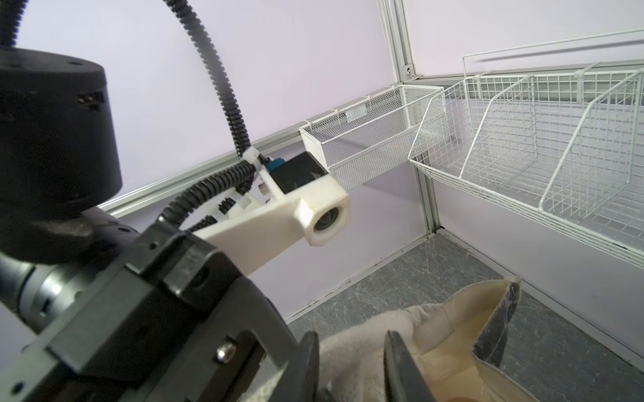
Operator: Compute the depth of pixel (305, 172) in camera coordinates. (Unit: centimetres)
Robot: 16.4
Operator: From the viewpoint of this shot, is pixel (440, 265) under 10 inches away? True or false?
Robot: False
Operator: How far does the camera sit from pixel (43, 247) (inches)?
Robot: 4.7
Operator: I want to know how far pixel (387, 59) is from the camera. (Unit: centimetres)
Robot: 60.9
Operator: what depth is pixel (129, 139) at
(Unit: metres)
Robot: 0.514
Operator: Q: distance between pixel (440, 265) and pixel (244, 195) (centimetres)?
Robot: 60.8
